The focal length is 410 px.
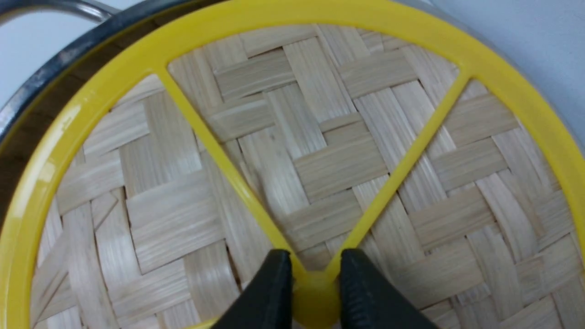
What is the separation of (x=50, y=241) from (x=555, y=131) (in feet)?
0.544

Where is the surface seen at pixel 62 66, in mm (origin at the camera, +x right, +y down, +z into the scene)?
(-91, -41, 159)

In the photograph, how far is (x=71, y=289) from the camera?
123 millimetres

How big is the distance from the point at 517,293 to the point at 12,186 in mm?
178

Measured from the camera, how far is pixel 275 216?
118mm

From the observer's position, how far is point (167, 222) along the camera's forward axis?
0.118 meters

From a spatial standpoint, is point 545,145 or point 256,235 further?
point 545,145

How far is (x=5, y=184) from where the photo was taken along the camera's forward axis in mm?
156

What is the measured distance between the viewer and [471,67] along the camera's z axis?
138 millimetres

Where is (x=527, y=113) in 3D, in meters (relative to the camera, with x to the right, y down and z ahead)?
(0.075, -0.019, 0.138)

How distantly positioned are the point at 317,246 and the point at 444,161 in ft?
0.163

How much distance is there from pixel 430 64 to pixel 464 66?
0.011 metres

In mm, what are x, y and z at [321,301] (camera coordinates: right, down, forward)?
(5, 35, 111)

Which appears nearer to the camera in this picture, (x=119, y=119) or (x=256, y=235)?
(x=256, y=235)

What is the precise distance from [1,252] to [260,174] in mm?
86

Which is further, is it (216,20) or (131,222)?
(216,20)

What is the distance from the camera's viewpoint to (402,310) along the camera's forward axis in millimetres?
82

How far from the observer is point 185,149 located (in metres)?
0.131

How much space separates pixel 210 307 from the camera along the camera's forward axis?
0.113 meters

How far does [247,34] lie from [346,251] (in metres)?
0.080

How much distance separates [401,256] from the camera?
4.73 inches
